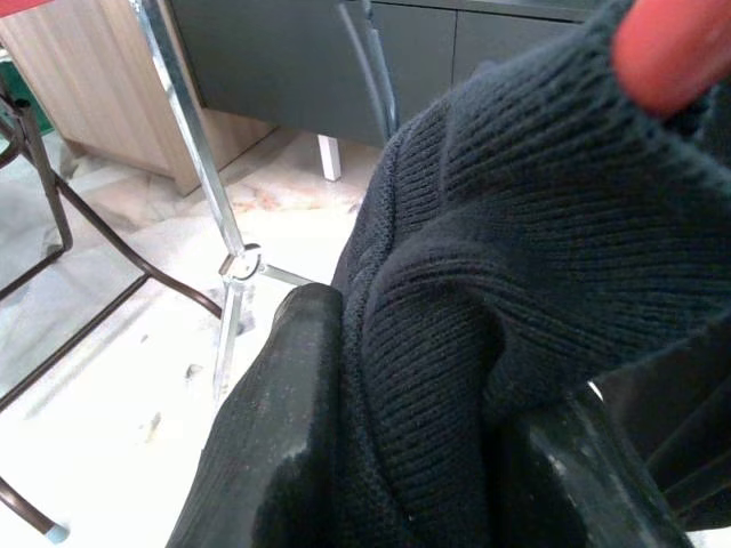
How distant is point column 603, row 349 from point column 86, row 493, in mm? That's roughly 913 mm.
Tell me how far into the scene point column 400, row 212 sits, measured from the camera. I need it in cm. I'd estimate 7.3 cm.
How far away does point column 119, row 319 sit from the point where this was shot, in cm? 98.8 cm from the camera.
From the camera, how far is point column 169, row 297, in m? I'd say 1.022 m.
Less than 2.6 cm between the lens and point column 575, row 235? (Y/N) N
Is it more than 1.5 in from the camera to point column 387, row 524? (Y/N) Y
